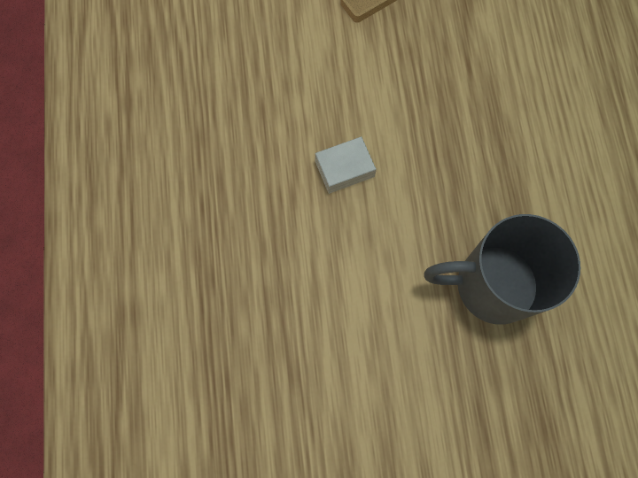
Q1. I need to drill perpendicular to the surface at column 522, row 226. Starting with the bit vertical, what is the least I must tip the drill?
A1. 88 deg.

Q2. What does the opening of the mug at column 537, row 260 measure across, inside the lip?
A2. 3.3 inches.

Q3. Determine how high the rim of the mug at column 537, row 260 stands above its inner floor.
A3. 3.9 inches.

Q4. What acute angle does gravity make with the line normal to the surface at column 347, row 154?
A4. 0 deg.

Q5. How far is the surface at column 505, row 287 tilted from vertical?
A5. 90 deg.

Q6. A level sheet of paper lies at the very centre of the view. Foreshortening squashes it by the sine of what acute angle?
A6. 74 deg.

